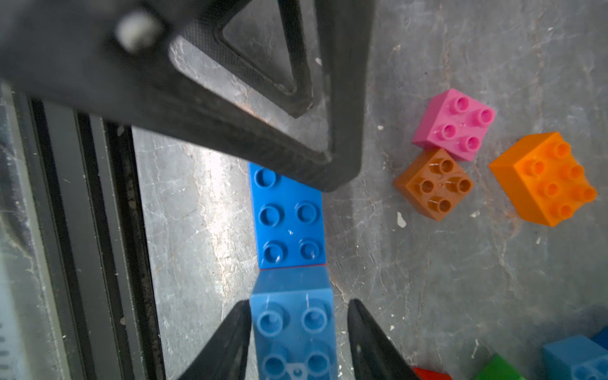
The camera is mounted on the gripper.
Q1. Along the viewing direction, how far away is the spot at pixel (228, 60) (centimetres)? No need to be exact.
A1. about 11 centimetres

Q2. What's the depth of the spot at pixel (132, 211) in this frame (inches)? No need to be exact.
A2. about 6 inches

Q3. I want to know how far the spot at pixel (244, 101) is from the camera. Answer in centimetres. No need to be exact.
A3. about 15 centimetres

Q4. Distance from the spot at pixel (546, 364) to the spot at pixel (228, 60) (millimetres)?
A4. about 307 millimetres

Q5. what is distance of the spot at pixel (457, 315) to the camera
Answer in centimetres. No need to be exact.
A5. about 16 centimetres

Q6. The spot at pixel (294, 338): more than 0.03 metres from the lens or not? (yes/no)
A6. yes

